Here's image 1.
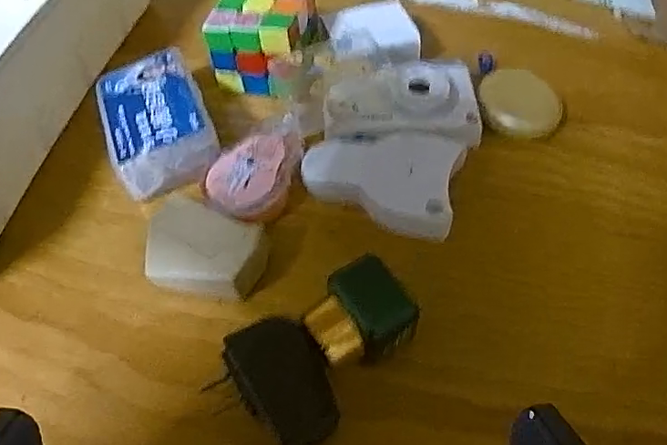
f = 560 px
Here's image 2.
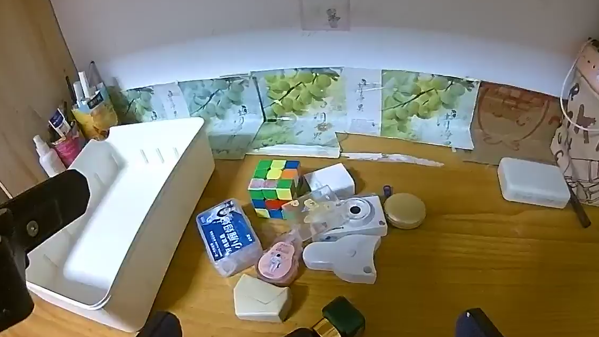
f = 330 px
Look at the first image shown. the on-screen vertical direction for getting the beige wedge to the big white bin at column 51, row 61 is up
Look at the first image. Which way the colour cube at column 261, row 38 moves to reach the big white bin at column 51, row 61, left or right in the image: left.
